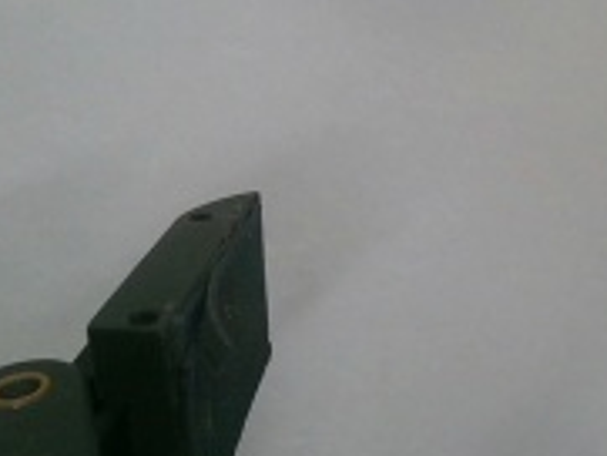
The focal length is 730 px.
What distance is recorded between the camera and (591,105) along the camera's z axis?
0.217 meters

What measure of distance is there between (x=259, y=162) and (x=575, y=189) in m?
0.093

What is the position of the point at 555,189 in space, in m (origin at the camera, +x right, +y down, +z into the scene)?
(0.071, -0.011, 0.197)

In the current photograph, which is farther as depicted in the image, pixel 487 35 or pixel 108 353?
pixel 487 35

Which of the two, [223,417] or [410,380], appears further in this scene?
[410,380]

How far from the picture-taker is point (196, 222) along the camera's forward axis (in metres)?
0.099

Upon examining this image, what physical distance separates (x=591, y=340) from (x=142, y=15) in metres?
0.136

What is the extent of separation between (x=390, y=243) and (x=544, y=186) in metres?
0.055

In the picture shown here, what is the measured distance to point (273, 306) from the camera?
15.4 cm

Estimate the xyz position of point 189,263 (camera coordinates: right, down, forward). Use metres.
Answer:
(-0.012, 0.004, 0.085)

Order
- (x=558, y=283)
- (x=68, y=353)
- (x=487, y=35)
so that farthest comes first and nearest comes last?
(x=487, y=35) > (x=558, y=283) > (x=68, y=353)

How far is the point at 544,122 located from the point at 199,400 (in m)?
0.160

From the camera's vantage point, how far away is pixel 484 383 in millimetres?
165

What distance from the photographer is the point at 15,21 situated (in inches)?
6.28

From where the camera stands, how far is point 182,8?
0.176 meters

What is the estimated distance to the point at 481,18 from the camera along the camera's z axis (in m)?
0.214

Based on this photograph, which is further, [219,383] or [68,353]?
[68,353]

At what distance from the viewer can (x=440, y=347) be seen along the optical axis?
16.4 centimetres

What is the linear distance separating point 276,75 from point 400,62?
3.7cm

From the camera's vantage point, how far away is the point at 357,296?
0.533 feet

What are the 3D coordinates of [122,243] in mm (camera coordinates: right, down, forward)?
(-35, 3, 148)

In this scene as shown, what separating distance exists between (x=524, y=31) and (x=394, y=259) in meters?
0.096

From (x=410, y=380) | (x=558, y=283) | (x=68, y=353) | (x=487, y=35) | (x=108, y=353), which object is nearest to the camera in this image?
(x=108, y=353)
